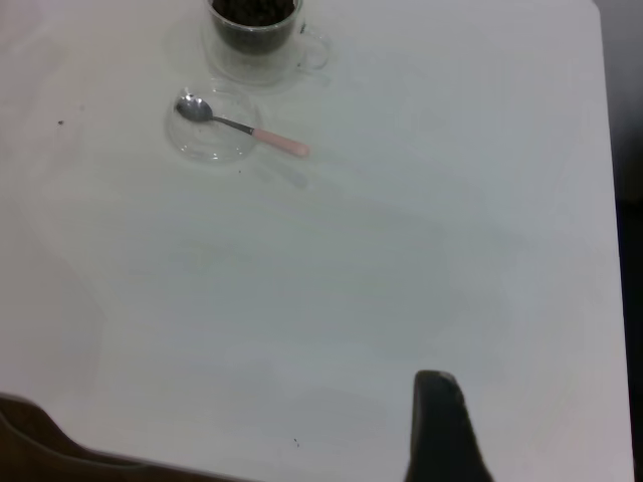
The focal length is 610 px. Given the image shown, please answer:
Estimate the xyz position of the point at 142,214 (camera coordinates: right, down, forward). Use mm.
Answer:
(-147, -28, 519)

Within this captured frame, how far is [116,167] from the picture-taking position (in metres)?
0.538

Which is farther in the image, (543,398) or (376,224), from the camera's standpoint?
(376,224)

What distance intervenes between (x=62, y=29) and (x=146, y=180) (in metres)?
0.199

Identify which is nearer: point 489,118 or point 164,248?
point 164,248

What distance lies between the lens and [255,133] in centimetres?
56.9

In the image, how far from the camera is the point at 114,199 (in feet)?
1.717

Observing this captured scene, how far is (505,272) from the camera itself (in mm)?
526

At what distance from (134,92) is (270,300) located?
247 mm

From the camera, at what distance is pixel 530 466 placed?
452 millimetres

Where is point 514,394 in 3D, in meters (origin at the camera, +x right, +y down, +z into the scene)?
(0.154, 0.114, 0.477)

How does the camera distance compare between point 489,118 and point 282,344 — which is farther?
point 489,118

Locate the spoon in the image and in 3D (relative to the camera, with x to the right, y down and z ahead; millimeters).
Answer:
[246,128], at (-65, -111, 571)

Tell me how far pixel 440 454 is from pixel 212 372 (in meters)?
0.386

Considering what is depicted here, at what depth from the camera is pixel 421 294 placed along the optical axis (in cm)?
50.9

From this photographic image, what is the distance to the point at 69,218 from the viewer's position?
0.511 m

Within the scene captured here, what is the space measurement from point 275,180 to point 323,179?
0.043 meters

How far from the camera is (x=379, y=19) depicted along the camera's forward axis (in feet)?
2.157
